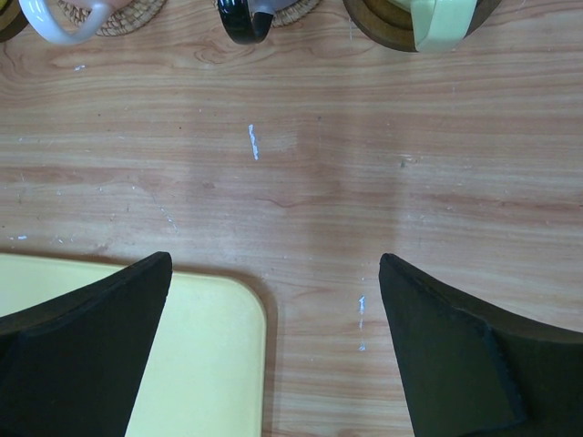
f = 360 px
distance from fingertips to the tan woven coaster near x=132, y=17:
23.3 cm
